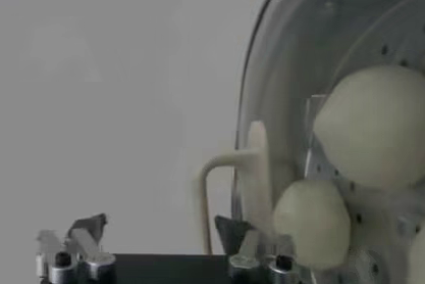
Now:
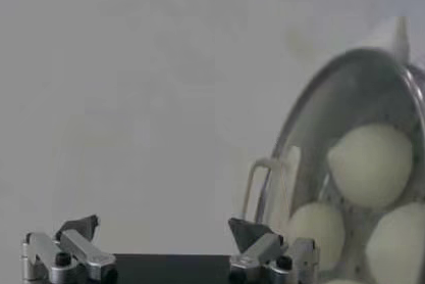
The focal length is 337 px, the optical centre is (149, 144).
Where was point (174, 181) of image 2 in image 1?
[132, 189]
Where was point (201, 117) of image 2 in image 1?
[133, 102]
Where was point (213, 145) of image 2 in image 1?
[160, 129]
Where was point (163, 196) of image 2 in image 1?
[126, 212]
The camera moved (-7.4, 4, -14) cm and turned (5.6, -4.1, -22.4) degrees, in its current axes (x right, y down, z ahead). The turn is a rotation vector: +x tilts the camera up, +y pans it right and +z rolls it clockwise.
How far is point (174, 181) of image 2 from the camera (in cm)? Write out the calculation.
Same point in image 1: (132, 189)
Lens distortion: small
With the camera's turn undone = (132, 189) rotated by (-5.6, 4.1, 22.4) degrees = (133, 217)
Disparity in x = 133 - 174 = -41 px
Pixels from centre = 133 - 149 = -16 px
Depth = (focal length · move right - pixels from centre · move ahead) / disparity = (337 · (-7.4) - (-16) · (-14)) / (-41) = (-2493.8 - 224) / (-41) = -2717.8 / (-41) = 66.3 cm
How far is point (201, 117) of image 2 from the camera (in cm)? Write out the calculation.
Same point in image 1: (133, 102)
Lens distortion: small
With the camera's turn undone = (133, 102) rotated by (-5.6, 4.1, 22.4) degrees = (167, 136)
Disparity in x = 167 - 201 = -34 px
Pixels from centre = 167 - 149 = 18 px
Depth = (focal length · move right - pixels from centre · move ahead) / disparity = (337 · (-7.4) - 18 · (-14)) / (-34) = (-2493.8 - (-252)) / (-34) = -2241.8 / (-34) = 65.9 cm
